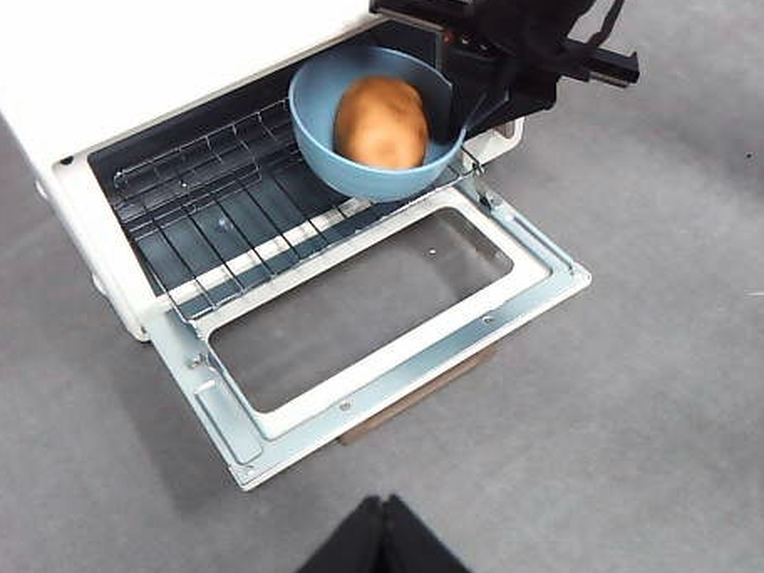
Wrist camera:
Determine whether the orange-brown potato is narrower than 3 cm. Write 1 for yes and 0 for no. 0
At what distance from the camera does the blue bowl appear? Around 53.8 cm.
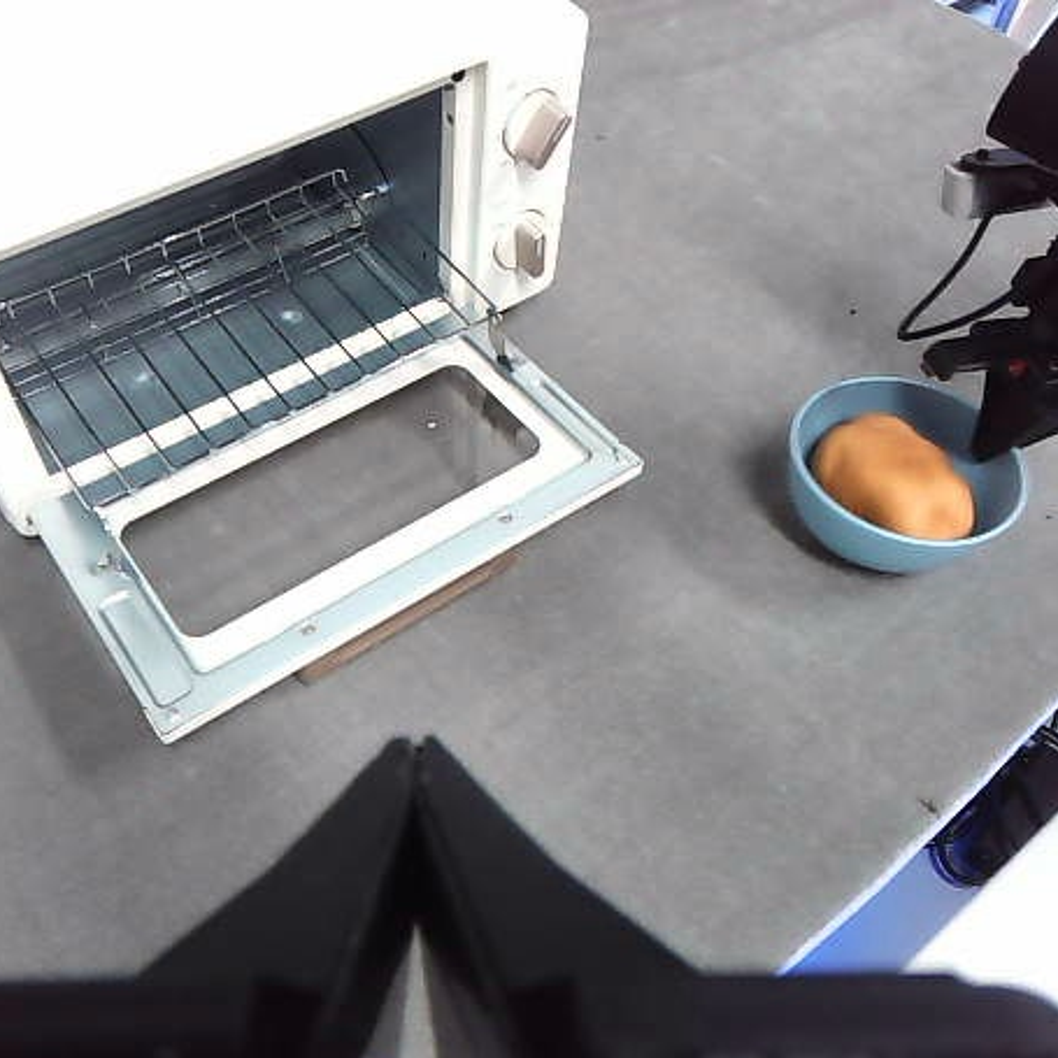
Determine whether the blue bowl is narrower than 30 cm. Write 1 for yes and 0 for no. 1
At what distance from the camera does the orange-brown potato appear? Around 55.1 cm.
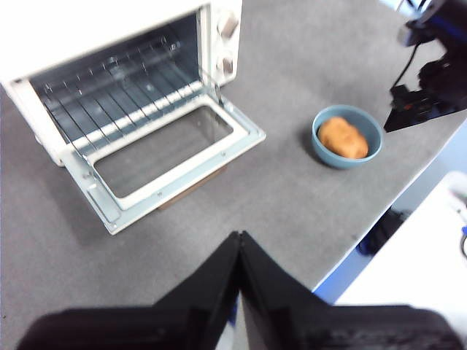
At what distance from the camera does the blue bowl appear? Around 59.3 cm.
